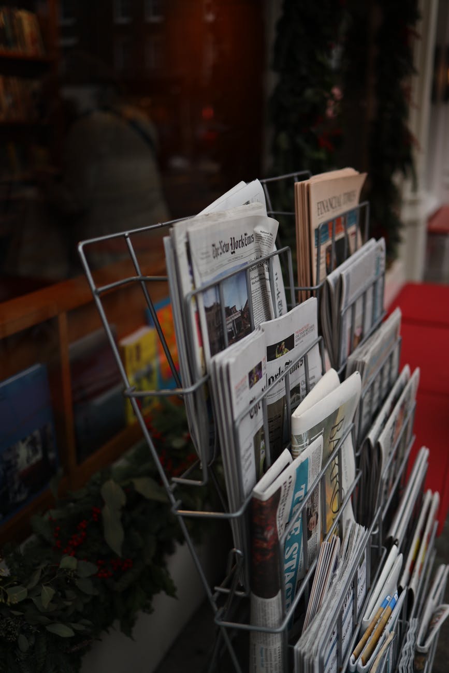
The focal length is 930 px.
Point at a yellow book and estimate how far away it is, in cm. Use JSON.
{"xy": [140, 367], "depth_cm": 209.2}
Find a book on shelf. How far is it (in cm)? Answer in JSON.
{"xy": [96, 392], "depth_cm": 196.0}
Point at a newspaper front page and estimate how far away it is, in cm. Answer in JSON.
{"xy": [282, 358], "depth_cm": 122.1}
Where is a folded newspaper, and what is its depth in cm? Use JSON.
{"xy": [224, 294], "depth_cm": 116.4}
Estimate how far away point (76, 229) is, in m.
2.856
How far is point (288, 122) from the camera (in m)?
2.119
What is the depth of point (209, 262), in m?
1.131
